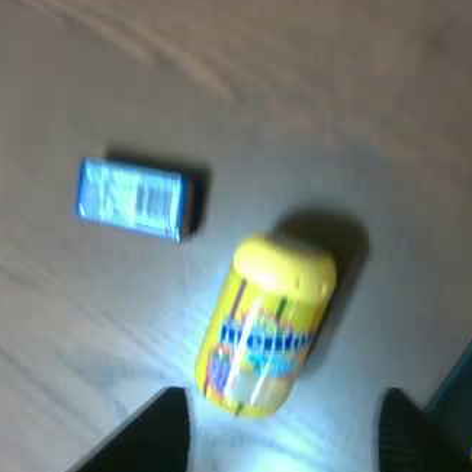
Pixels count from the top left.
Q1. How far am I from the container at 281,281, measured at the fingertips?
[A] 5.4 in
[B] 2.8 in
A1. A

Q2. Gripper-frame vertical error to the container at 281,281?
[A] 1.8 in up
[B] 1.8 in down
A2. B

